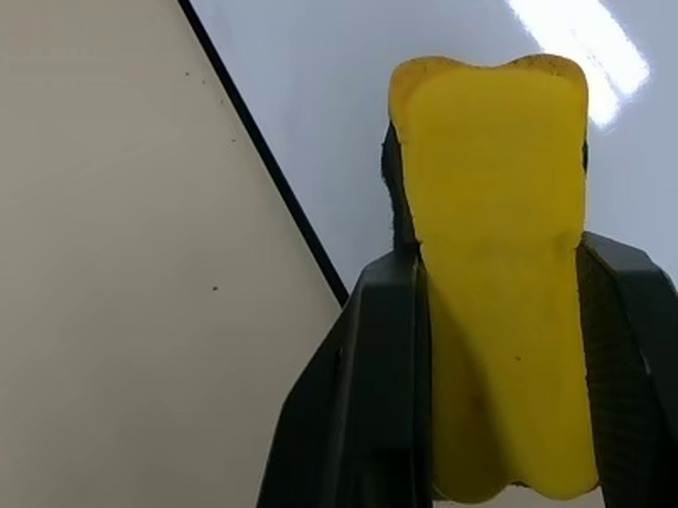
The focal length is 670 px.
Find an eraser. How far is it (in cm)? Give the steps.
Location: (495, 255)
Endpoints: (488, 66), (499, 491)
Apparent size = √((499 − 488)² + (491 − 66)²) = 425 px
Physical size ≈ 6.1 cm
Distance from the camera = focal length × physical size / apparent size = 670 × 6.1 / 425 = 9.6 cm
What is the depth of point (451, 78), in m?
0.101
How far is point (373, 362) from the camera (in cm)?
7.0
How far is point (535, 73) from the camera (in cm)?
10.1
